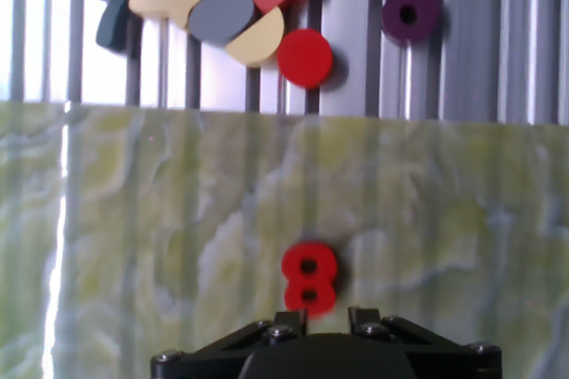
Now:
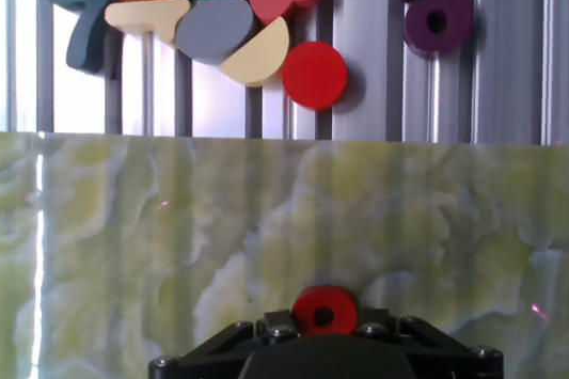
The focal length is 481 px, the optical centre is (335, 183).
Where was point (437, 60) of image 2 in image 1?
[409, 47]
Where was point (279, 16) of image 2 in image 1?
[276, 6]
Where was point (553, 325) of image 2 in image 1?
[505, 278]
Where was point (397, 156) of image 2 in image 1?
[374, 130]
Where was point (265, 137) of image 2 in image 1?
[262, 111]
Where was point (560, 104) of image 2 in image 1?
[515, 88]
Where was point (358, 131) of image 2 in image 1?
[341, 107]
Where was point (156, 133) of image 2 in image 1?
[169, 106]
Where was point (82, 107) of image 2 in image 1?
[106, 83]
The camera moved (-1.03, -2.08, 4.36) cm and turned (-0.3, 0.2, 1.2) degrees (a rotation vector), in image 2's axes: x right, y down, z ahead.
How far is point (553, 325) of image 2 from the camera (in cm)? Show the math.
Match in image 1: (505, 278)
Lens distortion: small
With the camera's turn undone = (505, 278) rotated by (0.3, -0.2, -1.2) degrees = (505, 272)
Disparity in y = 272 − 325 = -53 px
Pixels from centre = 272 − 183 = 89 px
Depth = (focal length × move down − pixels from centre × move ahead) ÷ disparity = (481 × (-2.08) − 89 × 4.36) ÷ (-53) = (-1000.48 − 388.04) ÷ (-53) = -1388.52 ÷ (-53) = 26.2 cm
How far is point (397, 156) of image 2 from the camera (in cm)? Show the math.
Match in image 1: (374, 130)
Lens distortion: small
With the camera's turn undone = (374, 130) rotated by (0.3, -0.2, -1.2) degrees = (371, 127)
Disparity in y = 127 − 156 = -29 px
Pixels from centre = 127 − 183 = -56 px
Depth = (focal length × move down − pixels from centre × move ahead) ÷ disparity = (481 × (-2.08) − (-56) × 4.36) ÷ (-29) = (-1000.48 − (-244.16)) ÷ (-29) = -756.32 ÷ (-29) = 26.1 cm
